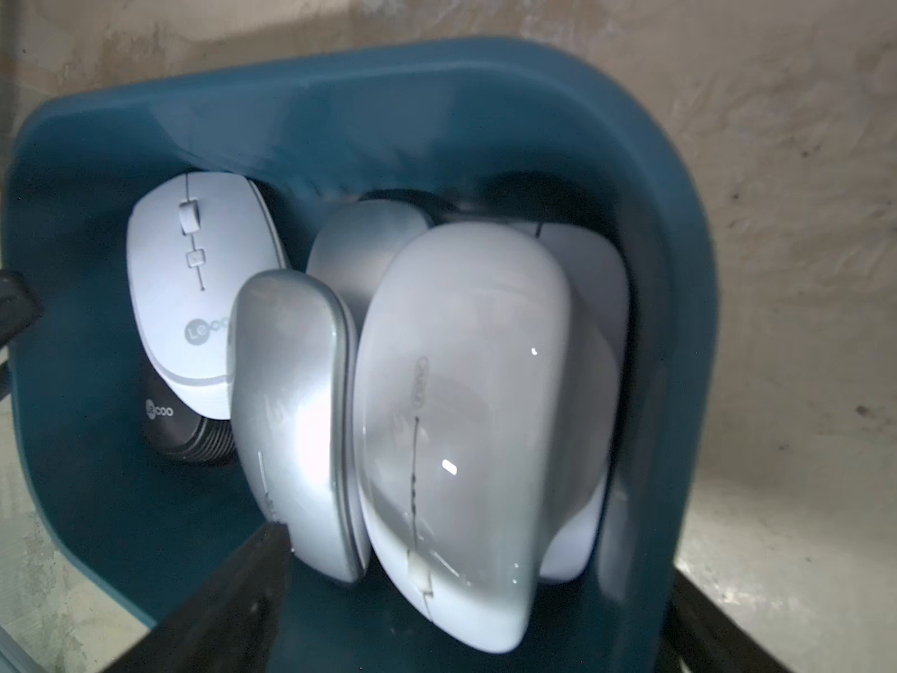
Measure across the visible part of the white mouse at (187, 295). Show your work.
Real span ≈ 8.6 cm
Opposite edges: (158, 372), (234, 174)
Span in pixels = √((234 − 158)² + (372 − 174)²) = 212 px
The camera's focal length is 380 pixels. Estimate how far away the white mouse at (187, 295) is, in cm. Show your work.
Depth = focal length × real span / span in pixels = 380 × 8.6 / 212 = 15.4 cm
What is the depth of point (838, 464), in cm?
10.4
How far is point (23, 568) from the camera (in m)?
0.37
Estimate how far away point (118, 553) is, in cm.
16.4
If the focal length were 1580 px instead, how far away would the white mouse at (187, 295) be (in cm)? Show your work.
Depth = focal length × real span / span in pixels = 1580 × 8.6 / 212 = 64.1 cm
